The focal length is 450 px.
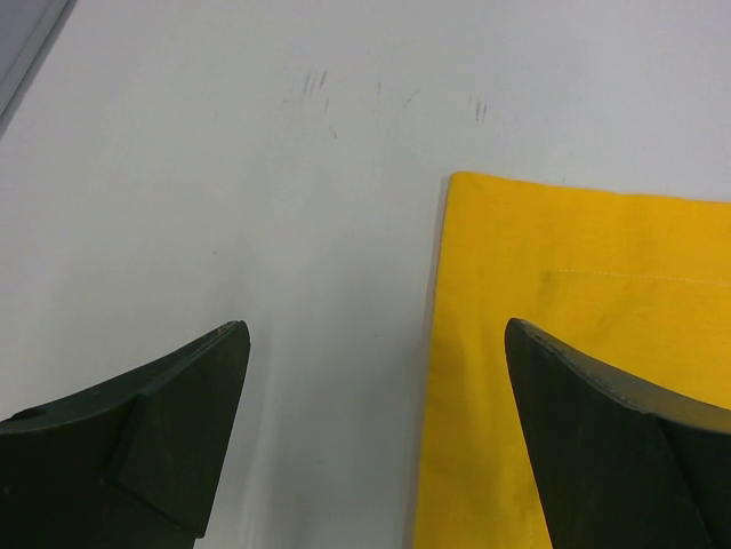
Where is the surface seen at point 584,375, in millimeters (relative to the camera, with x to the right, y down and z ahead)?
(45, 21, 95)

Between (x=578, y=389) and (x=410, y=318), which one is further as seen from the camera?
(x=410, y=318)

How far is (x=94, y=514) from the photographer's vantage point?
0.234 ft

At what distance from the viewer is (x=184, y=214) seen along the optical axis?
217 millimetres

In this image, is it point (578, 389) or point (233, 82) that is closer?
point (578, 389)

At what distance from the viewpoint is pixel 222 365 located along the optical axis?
126mm

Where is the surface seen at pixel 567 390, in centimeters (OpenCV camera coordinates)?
(4.4, 2.6, 10.1)

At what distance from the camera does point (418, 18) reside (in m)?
0.273

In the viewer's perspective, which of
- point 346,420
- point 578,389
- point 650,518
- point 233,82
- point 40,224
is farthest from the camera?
point 233,82

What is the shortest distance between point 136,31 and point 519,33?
235 millimetres

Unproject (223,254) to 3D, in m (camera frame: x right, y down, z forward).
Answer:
(-0.069, -0.010, 0.207)

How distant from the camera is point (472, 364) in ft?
0.599

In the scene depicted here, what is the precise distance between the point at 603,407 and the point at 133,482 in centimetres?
8.9

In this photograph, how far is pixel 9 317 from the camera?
19.7 centimetres

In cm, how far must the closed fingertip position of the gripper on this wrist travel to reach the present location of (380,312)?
4.5

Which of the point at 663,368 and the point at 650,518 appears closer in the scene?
the point at 650,518

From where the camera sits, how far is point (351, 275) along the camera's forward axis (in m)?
0.201

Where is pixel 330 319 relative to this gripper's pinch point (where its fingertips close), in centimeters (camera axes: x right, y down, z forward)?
(-1.9, 0.0, 4.4)

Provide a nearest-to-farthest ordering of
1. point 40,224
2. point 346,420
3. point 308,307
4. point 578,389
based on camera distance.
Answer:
point 578,389
point 346,420
point 308,307
point 40,224

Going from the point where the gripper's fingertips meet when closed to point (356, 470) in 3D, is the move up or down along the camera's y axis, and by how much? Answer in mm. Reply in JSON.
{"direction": "down", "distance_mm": 55}

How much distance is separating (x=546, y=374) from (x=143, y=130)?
0.235 meters

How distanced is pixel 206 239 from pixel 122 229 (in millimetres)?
43

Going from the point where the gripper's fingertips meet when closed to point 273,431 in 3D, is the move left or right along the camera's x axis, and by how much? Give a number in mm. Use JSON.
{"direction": "left", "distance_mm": 39}

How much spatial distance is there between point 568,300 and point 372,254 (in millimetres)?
88

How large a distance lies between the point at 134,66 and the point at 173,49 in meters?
0.025

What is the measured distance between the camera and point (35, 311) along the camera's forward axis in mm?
197

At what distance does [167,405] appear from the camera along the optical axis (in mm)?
94
